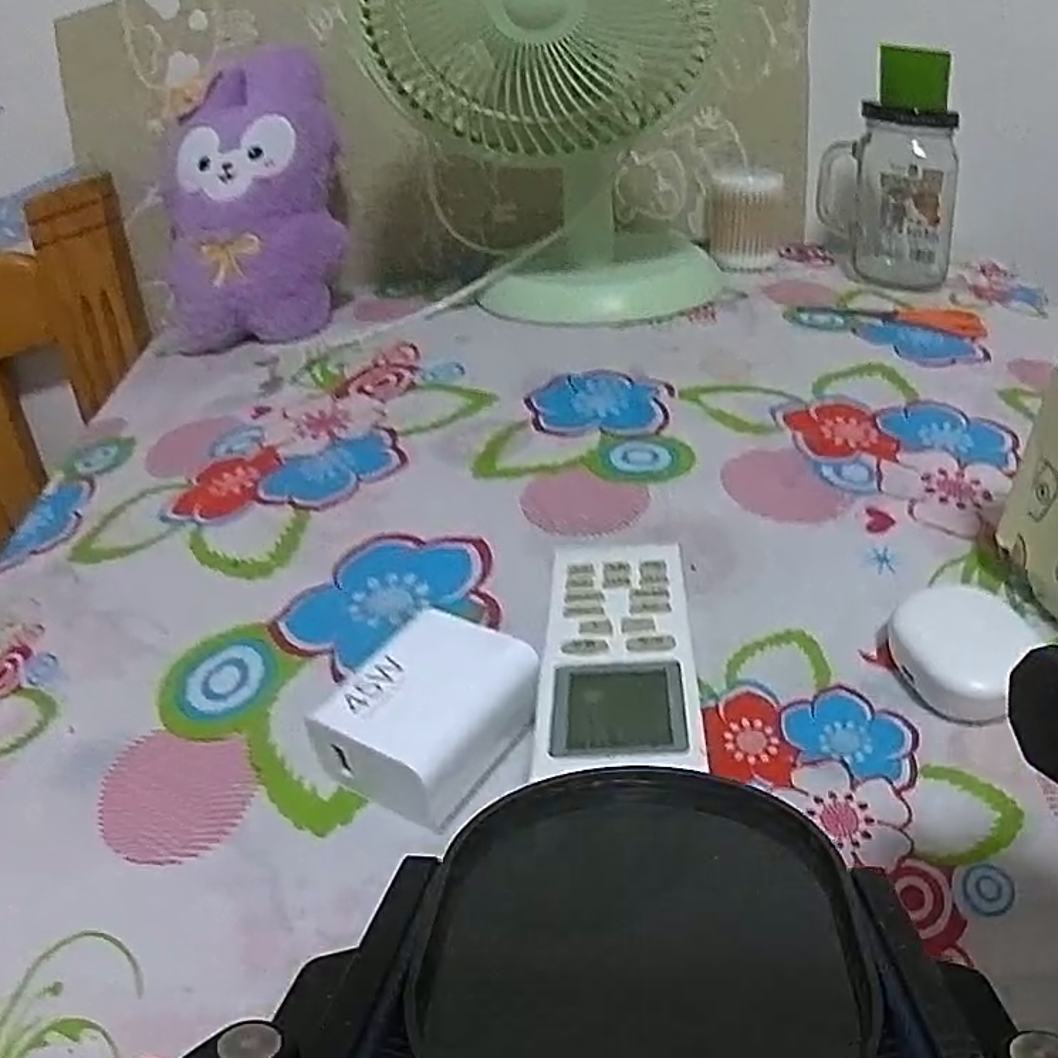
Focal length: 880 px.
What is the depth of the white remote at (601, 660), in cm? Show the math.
Physical size ≈ 4.3 cm
Endpoints: (542, 664), (692, 655)
Size in the image = sqrt((692 - 542)^2 + (664 - 655)^2) = 150 px
Distance = focal length * physical size / size in the image = 880 * 4.3 / 150 = 25.2 cm
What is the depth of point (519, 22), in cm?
36.5
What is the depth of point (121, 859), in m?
0.223
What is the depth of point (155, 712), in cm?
27.1
